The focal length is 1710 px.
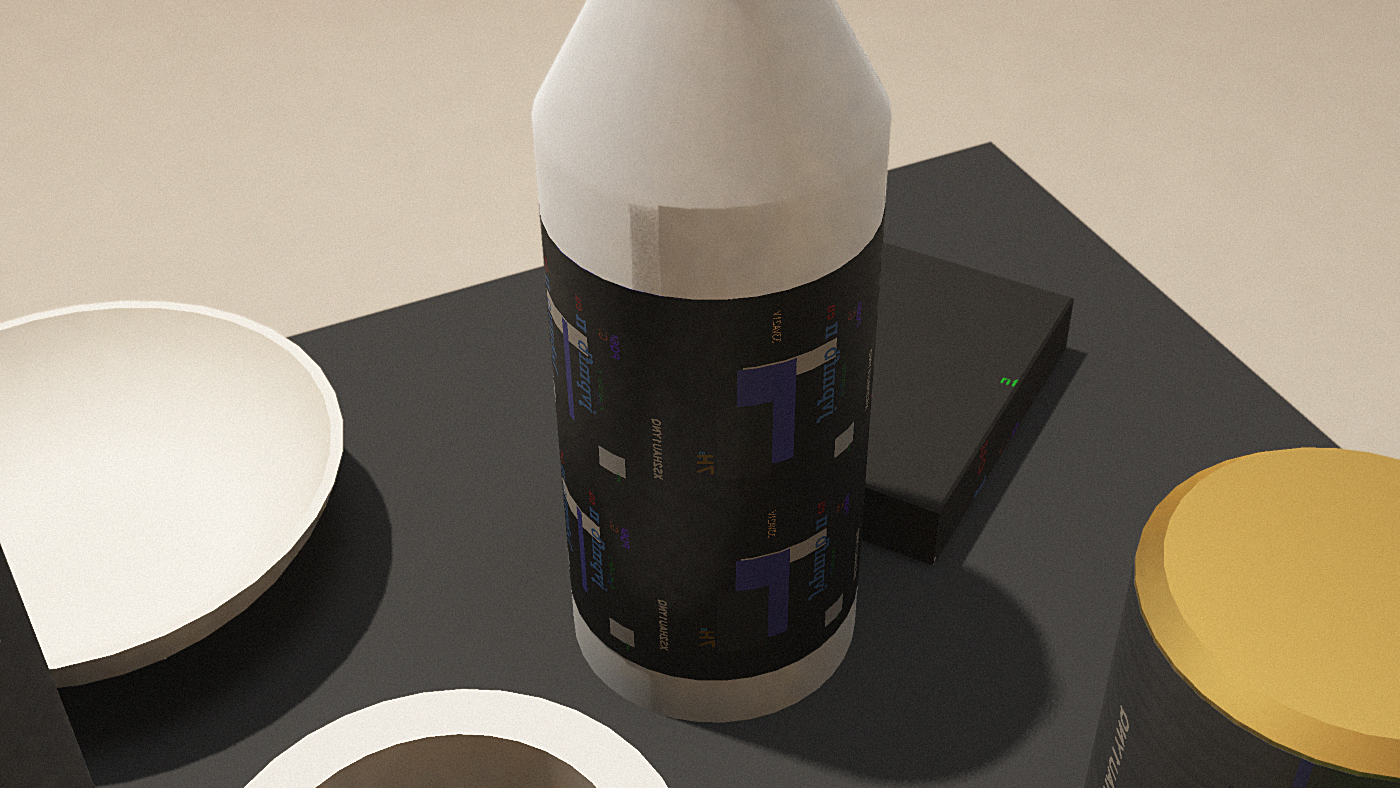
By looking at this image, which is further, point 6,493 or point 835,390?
point 6,493

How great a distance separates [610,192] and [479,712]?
0.415 ft

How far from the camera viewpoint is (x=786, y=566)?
1.217 feet

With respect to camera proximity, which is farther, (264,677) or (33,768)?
(264,677)

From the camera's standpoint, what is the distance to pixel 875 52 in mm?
1985

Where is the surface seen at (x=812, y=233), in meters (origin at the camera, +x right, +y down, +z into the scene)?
(0.021, -0.030, 0.316)

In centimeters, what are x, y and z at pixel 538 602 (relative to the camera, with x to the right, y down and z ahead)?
(-4.1, 5.2, 42.9)

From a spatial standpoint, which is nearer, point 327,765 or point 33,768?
point 33,768

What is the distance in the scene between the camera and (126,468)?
46.3 centimetres

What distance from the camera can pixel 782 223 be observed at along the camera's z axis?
12.26 inches

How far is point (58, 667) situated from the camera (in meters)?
0.37

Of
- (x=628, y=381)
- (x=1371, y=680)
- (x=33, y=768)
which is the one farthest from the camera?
(x=628, y=381)

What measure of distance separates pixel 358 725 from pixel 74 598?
4.01 inches

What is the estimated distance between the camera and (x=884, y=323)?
48.2 cm

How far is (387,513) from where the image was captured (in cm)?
45.4

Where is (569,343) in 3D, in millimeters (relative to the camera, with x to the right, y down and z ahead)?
(-26, -10, 346)

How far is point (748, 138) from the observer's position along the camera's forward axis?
30.4cm

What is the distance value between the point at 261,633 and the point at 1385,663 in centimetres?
26.5

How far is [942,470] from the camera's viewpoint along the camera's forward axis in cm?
43.5

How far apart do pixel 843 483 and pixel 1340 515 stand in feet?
0.36

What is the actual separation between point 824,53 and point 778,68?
0.037ft

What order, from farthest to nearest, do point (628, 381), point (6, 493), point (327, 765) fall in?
point (6, 493)
point (327, 765)
point (628, 381)

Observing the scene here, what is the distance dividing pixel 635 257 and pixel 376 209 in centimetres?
147.4
